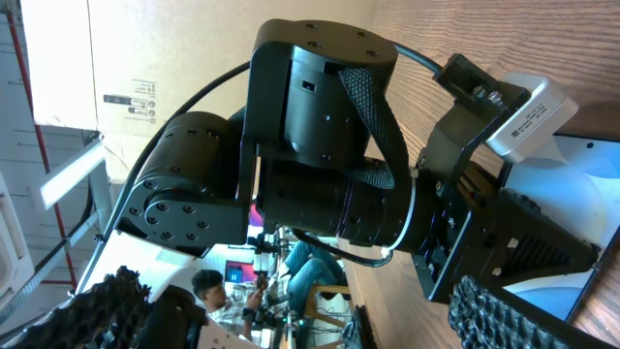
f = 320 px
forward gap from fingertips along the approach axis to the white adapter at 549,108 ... 8.4 centimetres
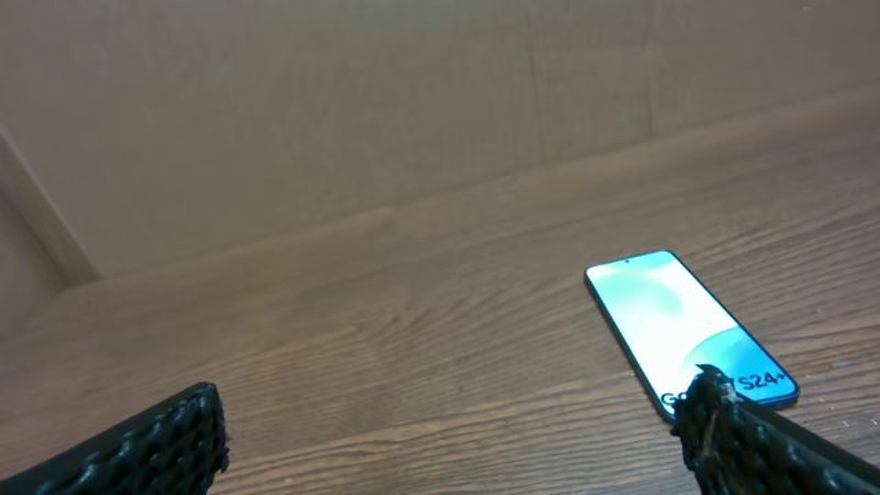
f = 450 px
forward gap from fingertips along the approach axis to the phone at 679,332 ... 17.2 centimetres
